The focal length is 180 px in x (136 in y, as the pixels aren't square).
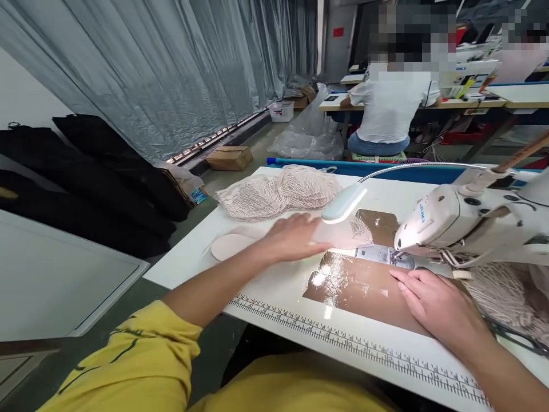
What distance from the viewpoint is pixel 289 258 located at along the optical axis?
25.4 centimetres

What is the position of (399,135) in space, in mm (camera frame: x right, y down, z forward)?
(696, -521, 960)

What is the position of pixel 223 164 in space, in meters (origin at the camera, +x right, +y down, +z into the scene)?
(-0.546, -0.588, 1.951)

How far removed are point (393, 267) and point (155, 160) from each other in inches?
74.71

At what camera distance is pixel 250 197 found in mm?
445

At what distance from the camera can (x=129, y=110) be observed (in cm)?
133.0

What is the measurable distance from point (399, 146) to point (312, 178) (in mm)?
976

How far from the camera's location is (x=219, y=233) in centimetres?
40.5

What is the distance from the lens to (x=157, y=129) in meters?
1.56

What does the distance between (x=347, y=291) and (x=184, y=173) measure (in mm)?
1573

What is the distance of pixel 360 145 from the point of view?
3.610 feet

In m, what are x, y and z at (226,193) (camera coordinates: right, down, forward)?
(-0.128, -0.046, 0.477)

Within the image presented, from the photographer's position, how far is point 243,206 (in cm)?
45.1

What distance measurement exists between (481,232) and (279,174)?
14.86 inches

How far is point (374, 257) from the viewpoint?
0.34 meters

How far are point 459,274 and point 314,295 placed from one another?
20.5 cm

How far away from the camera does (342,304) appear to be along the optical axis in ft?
0.94
